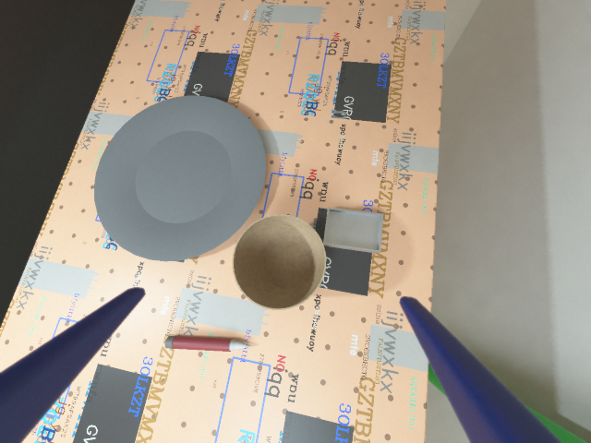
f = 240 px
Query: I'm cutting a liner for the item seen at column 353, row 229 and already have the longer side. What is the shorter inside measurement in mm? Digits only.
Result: 46
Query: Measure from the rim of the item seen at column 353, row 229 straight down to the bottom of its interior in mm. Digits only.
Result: 10
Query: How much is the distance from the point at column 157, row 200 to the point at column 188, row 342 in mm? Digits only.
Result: 204
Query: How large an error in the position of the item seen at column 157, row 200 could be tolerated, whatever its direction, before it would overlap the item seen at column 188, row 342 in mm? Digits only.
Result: 94
